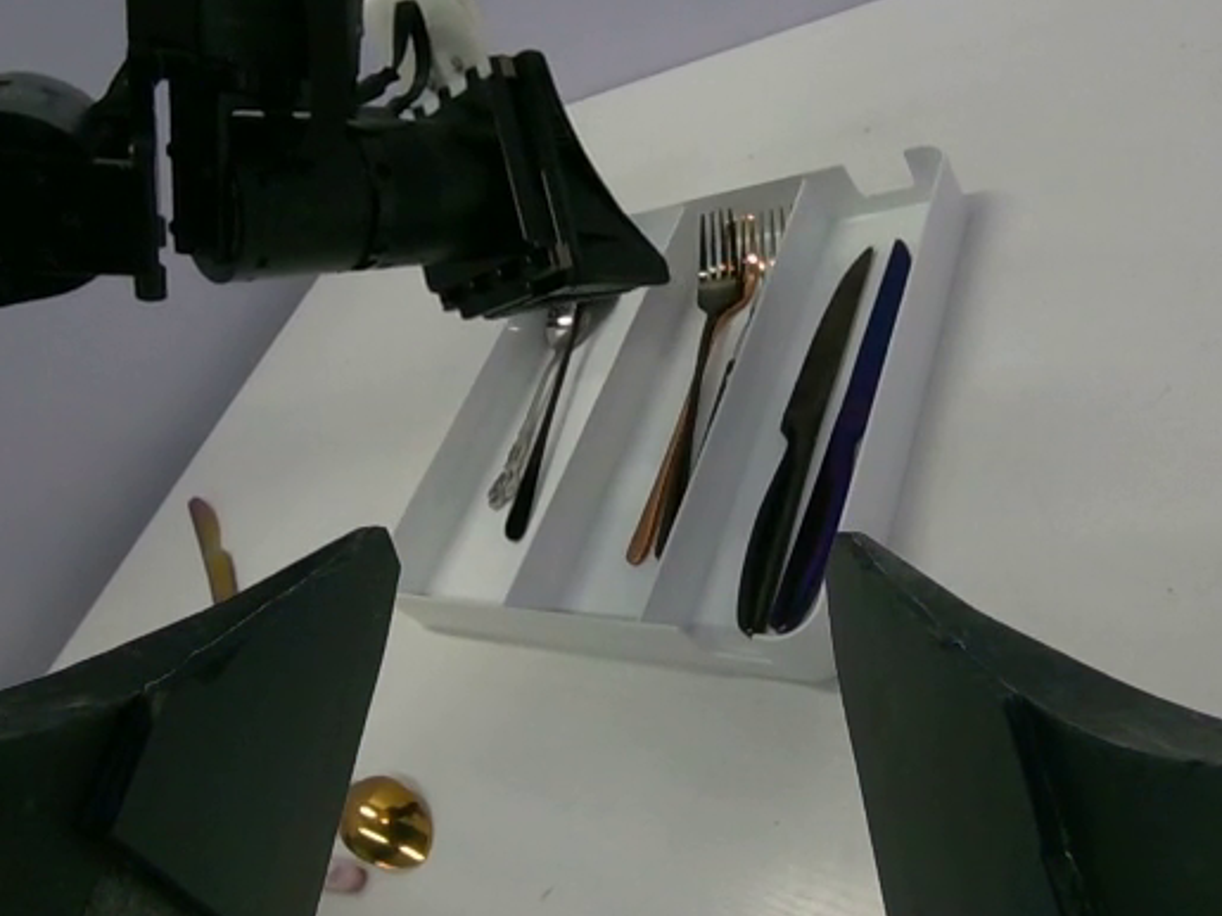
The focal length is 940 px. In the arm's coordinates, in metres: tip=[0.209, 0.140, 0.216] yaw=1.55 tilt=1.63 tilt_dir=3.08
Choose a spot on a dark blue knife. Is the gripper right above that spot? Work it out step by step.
Dark blue knife: pixel (829, 490)
Going straight down, the gripper lands at: (1009, 907)
Offset right in the image ≈ -0.028 m
Offset up in the image ≈ 0.167 m
Image right, in the arm's axes = (cos(yaw), sin(yaw)) = (cos(1.55), sin(1.55)) = (0.021, 1.000)
Image up, in the arm's axes = (-sin(yaw), cos(yaw)) = (-1.000, 0.021)
Move = offset right * image right + offset up * image up = -0.028 * (0.021, 1.000) + 0.167 * (-1.000, 0.021) = (-0.168, -0.024) m
New position = tip + move = (0.209, 0.140) + (-0.168, -0.024) = (0.041, 0.116) m
Distance to move = sqrt((-0.168)^2 + (-0.024)^2) = 0.170 m
Lined up (within 0.02 m)? 0.170 >= 0.02, so no
